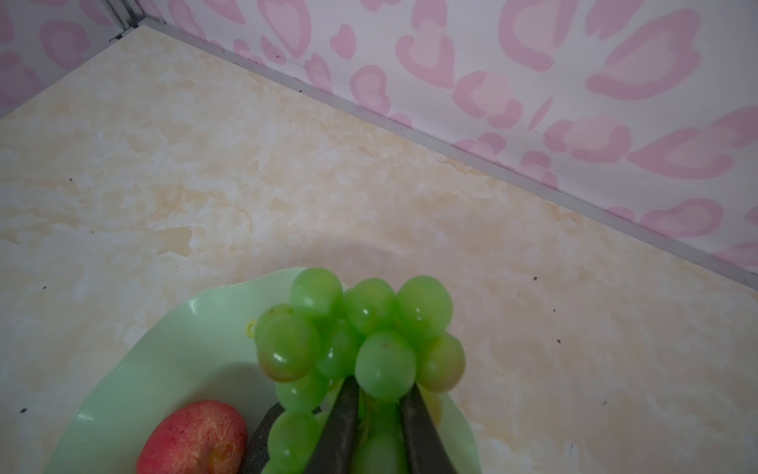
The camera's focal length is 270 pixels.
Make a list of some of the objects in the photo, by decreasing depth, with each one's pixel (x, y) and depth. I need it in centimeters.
light green bowl: [201, 349], 17.8 cm
red apple: [205, 437], 15.3 cm

